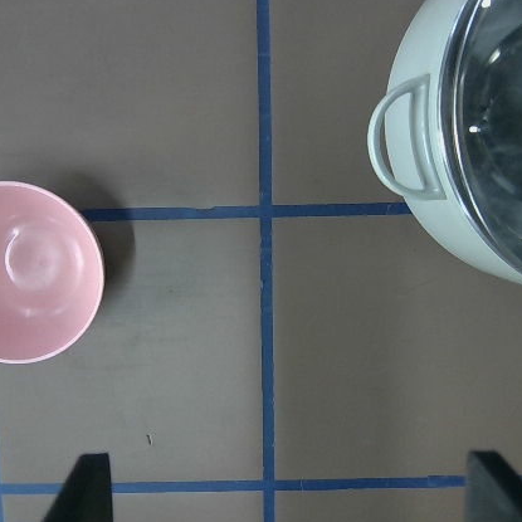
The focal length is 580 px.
Q: Give me the depth of the bowl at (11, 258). (in cm) No need to be exact.
A: 47
Q: The bowl is the target. How far do I shift sideways and vertically to align in cm? No need to be exact. Use signs: + is right and up.
A: -20, +2
